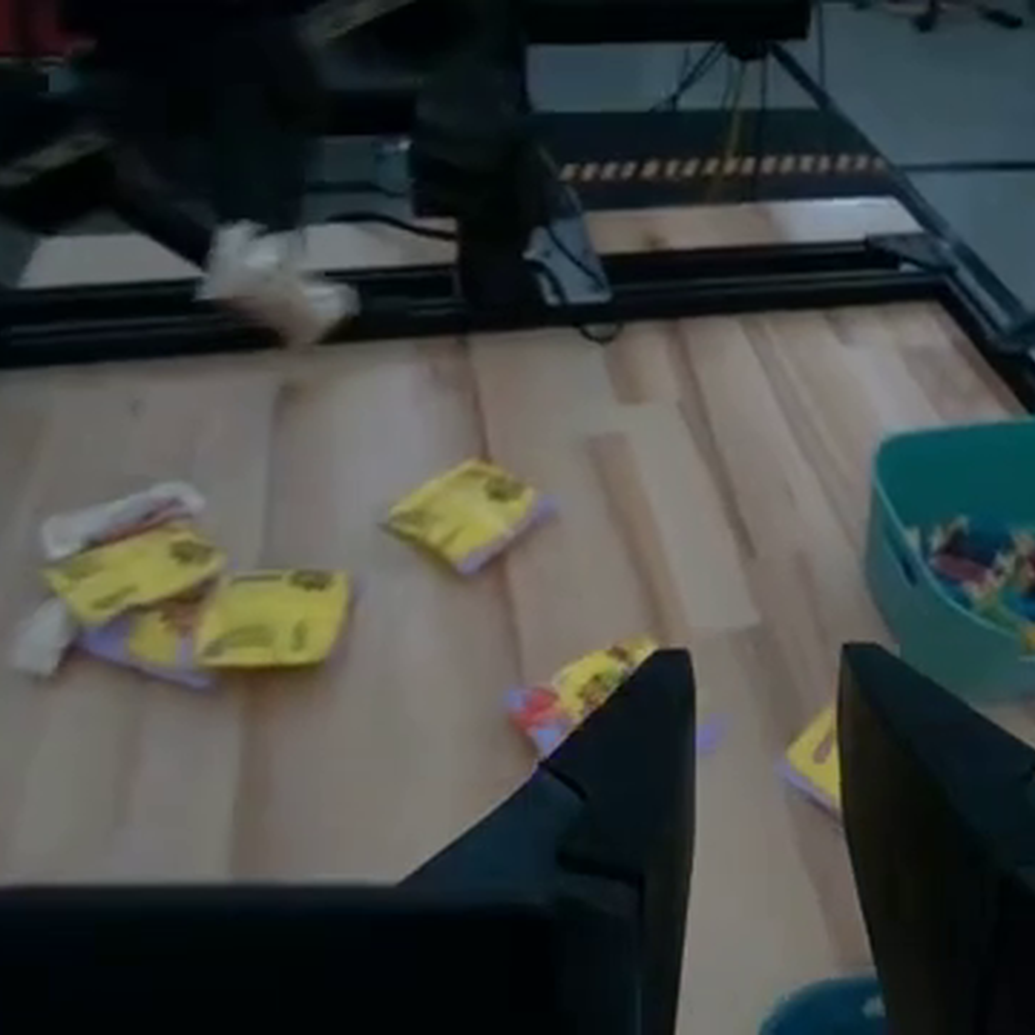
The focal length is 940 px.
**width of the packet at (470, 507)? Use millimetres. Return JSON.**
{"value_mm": 72}

